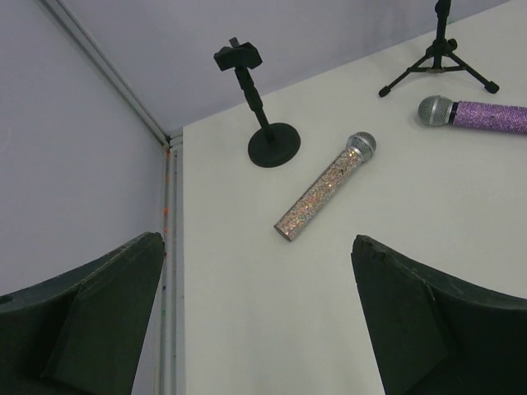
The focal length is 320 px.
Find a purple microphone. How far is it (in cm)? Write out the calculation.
Pixel: (438, 110)
Opposite edges: (471, 127), (474, 102)
Apparent size = sqrt((474 - 471)^2 + (127 - 102)^2) = 25 px
True size ≈ 4.0 cm
Distance = focal length * true size / apparent size = 320 * 4.0 / 25 = 51.2 cm
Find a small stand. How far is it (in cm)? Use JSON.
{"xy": [275, 143], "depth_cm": 64.2}
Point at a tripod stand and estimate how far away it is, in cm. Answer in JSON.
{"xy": [443, 47], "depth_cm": 56.7}
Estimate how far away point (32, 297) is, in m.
0.072
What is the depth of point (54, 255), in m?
0.424
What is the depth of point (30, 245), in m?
0.394
